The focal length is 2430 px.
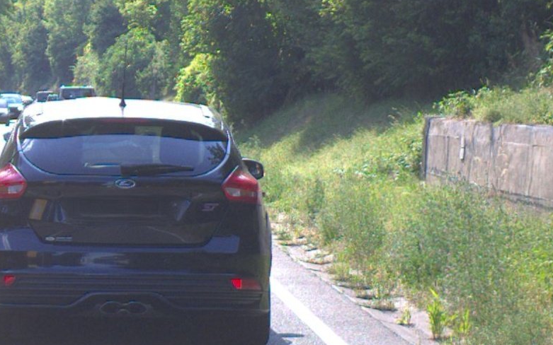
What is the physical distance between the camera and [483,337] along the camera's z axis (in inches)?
571

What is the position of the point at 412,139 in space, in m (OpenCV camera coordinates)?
(2.14, -0.52, 38.52)

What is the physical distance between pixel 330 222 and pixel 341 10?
24.7 m

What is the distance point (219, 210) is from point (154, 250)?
43 centimetres

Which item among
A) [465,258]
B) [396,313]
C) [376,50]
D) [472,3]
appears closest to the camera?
[396,313]

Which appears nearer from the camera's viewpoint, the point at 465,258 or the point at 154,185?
the point at 154,185

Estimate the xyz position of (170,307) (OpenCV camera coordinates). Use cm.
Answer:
(-60, 77, 1384)

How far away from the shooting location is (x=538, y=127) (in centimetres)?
2556

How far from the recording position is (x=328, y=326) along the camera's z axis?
52.0 feet

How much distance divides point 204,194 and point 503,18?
3213 cm

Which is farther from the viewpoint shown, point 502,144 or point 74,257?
point 502,144

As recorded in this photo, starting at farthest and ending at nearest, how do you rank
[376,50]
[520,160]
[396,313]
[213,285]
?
1. [376,50]
2. [520,160]
3. [396,313]
4. [213,285]

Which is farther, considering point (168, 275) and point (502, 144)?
point (502, 144)

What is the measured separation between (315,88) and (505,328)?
156 ft

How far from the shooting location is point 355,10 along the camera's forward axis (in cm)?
4902

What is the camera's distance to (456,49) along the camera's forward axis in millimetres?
44663

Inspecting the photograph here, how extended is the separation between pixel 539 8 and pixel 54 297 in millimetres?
28020

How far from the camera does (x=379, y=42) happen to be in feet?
151

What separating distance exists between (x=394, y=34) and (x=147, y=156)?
32.4m

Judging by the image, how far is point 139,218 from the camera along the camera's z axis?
13703 mm

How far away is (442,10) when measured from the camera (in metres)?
44.1

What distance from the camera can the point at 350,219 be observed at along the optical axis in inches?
982

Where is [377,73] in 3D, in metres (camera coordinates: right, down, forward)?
(2.13, -2.08, 51.23)
